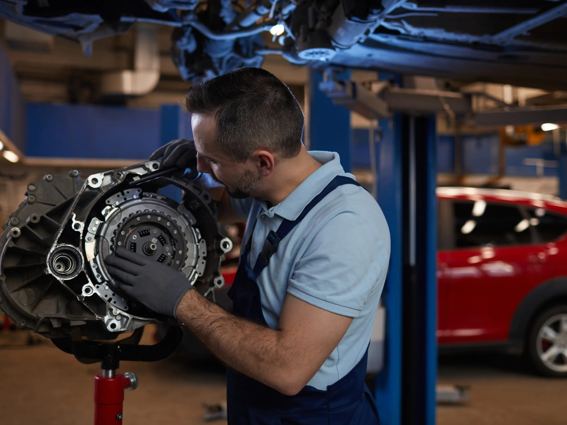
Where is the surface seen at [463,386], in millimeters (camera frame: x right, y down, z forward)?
(1385, 1342, 4076)

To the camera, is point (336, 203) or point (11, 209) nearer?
point (336, 203)

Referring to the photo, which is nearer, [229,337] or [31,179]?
[229,337]

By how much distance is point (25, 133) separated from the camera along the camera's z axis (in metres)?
8.62

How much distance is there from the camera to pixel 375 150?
3068mm

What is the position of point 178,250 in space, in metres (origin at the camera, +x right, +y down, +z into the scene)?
(-0.29, 0.10, 1.44)

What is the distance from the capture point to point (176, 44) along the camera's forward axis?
2391 millimetres

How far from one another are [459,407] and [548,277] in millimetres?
1281

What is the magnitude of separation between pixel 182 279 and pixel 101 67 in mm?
9189

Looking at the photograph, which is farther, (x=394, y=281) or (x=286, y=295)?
(x=394, y=281)

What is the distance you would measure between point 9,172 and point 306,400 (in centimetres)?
981

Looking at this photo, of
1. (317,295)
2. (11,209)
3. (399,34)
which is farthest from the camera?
(11,209)

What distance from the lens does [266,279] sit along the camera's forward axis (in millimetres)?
1397

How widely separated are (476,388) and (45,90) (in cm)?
1012

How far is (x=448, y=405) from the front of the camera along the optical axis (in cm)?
371

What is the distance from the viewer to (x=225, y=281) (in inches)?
165

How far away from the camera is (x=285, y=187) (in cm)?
143

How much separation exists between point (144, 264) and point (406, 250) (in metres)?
1.79

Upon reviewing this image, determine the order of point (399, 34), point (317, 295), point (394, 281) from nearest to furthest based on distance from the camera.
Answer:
point (317, 295) < point (399, 34) < point (394, 281)

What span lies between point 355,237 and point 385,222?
188mm

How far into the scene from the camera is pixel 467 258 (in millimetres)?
4009

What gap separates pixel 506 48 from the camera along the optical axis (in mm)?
1999

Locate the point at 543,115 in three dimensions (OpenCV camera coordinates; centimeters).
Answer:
(136, -51, 278)
